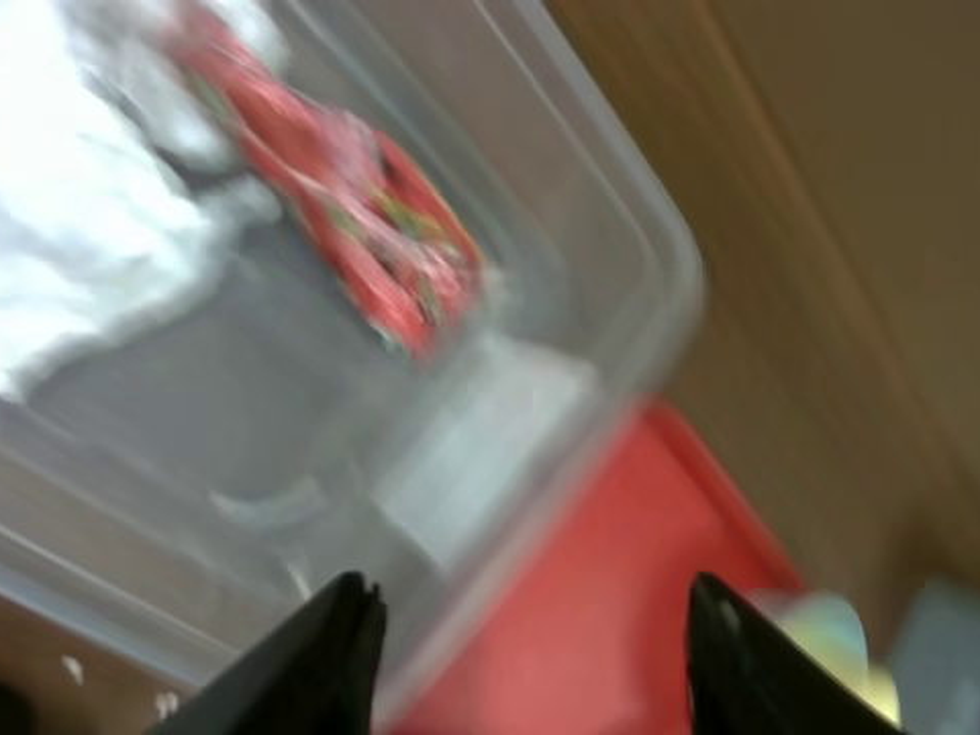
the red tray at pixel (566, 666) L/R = right
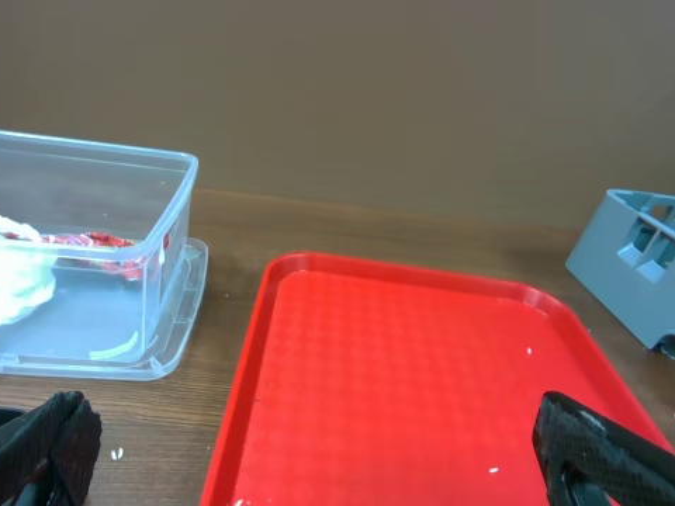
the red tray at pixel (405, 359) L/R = right
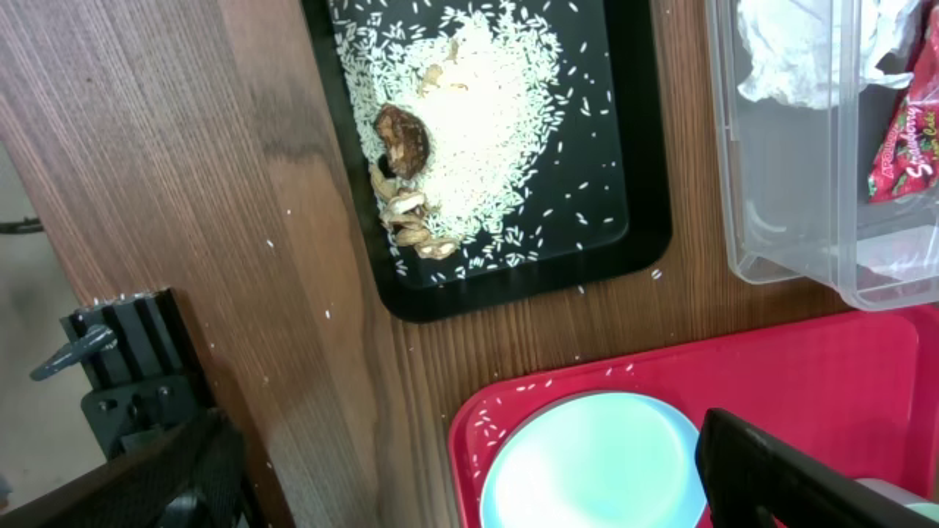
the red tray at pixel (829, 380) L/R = right
